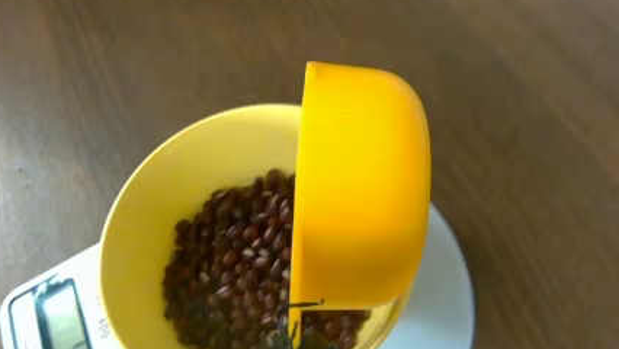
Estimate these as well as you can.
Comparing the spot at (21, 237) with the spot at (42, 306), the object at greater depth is the spot at (21, 237).
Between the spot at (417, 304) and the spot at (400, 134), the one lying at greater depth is the spot at (417, 304).
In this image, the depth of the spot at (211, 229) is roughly 0.217 m.
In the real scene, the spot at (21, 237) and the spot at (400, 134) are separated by 0.256 m, point to point.
